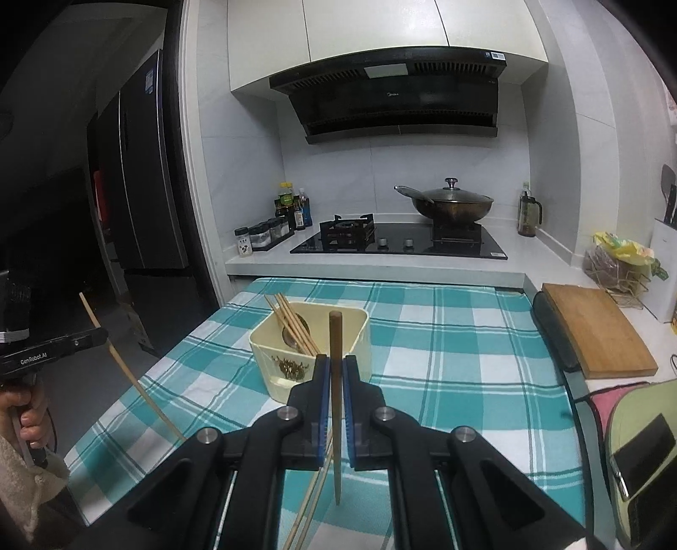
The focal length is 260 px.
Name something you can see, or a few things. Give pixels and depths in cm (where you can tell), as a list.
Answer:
- darker brown chopstick (335,339)
- phone (643,449)
- wooden cutting board (597,334)
- dark fridge (140,191): 88.8 cm
- black hob (398,243): 88.5 cm
- teal checked cloth (444,339): 49.5 cm

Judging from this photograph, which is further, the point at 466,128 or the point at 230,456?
the point at 466,128

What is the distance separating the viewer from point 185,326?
3.823 feet

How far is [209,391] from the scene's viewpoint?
432mm

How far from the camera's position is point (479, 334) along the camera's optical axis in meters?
0.49

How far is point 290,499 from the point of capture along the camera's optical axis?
0.25m

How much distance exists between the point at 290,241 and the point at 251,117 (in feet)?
2.09

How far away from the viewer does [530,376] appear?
0.35m

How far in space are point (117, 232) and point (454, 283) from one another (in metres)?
1.72

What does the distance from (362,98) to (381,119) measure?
5.06 inches

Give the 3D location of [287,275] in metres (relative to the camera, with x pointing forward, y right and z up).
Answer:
(0.862, -0.155, 0.056)

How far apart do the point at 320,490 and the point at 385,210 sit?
1.20 m

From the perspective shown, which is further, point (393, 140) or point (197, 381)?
point (393, 140)

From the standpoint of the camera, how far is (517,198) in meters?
0.95

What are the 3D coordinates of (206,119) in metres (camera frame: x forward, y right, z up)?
(0.729, -0.479, 0.649)

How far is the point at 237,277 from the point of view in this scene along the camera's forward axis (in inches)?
38.27

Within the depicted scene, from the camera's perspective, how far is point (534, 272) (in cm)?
58.1

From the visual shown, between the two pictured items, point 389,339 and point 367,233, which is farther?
point 367,233
